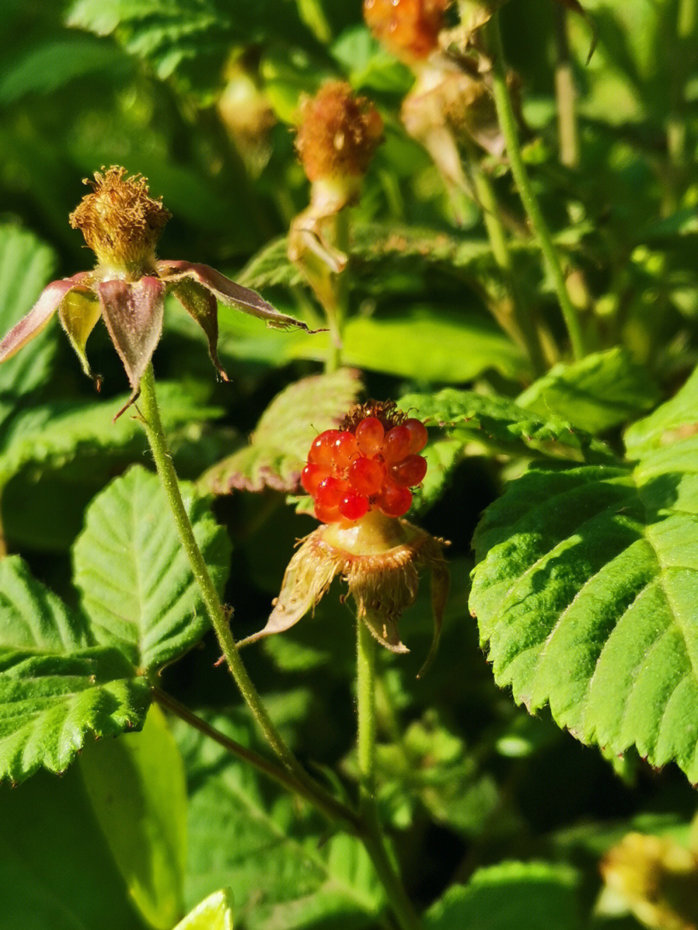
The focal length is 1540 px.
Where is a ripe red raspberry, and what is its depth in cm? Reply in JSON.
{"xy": [366, 464], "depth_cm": 14.6}
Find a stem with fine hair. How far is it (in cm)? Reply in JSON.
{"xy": [211, 587], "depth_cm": 14.7}
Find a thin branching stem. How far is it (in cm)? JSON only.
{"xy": [527, 189], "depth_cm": 17.2}
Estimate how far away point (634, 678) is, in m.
0.141
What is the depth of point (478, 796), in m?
0.212
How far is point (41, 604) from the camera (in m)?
0.167
